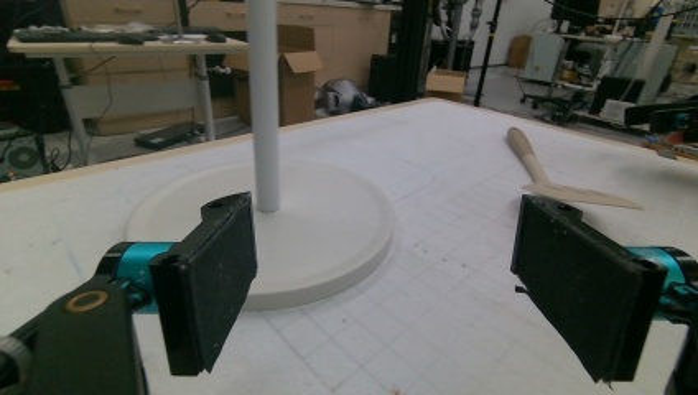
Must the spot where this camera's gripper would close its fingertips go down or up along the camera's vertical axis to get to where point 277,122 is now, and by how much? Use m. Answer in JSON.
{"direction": "up", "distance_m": 0.063}

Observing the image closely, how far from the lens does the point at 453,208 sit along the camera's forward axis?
34.0 cm

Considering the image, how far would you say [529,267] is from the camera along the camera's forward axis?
0.097 m

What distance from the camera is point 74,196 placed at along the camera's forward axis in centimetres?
31.9

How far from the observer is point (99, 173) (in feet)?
1.191

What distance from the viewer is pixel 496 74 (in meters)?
5.133

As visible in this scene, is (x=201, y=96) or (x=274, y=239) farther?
(x=201, y=96)

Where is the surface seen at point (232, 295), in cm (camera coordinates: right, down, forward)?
(-2.8, 2.4, 8.6)

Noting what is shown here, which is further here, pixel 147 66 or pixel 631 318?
pixel 147 66

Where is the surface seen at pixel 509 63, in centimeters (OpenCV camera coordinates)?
(232.4, -194.8, 516.1)

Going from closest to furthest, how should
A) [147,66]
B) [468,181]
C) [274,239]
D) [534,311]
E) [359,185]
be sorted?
1. [534,311]
2. [274,239]
3. [359,185]
4. [468,181]
5. [147,66]

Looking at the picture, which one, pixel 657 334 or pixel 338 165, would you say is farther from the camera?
pixel 338 165

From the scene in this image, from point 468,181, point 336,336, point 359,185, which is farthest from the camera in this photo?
point 468,181

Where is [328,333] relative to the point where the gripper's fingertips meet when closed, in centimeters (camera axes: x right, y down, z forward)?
(-2.1, 7.0, 8.9)

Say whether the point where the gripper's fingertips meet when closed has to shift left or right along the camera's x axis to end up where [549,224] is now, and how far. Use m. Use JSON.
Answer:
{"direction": "right", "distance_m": 0.040}

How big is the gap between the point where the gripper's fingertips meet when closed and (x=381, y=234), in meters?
0.164

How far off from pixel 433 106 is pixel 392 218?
457 millimetres

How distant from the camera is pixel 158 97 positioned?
180.7 centimetres

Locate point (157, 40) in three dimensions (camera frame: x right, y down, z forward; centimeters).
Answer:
(-76.6, -62.7, 141.4)

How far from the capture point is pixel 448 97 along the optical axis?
2.810 meters

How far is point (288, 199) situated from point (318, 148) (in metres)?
0.158

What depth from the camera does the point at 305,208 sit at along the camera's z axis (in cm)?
30.2

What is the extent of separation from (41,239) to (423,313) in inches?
11.07

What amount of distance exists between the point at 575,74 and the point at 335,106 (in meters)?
3.607

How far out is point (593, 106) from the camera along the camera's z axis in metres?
3.139

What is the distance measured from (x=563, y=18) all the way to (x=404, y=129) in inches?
165.49

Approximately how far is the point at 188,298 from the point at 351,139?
1.452 feet
